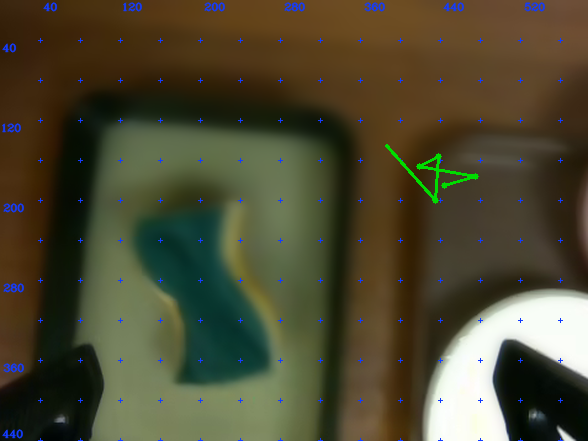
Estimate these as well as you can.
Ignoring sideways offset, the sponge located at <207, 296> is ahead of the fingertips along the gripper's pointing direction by 13.6 centimetres.
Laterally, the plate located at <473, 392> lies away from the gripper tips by 12.6 centimetres right.
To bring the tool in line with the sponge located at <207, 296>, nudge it left.
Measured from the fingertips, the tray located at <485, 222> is 25.1 centimetres away.
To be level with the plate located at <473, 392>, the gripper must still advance 13.5 centimetres.
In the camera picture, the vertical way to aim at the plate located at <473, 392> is down.
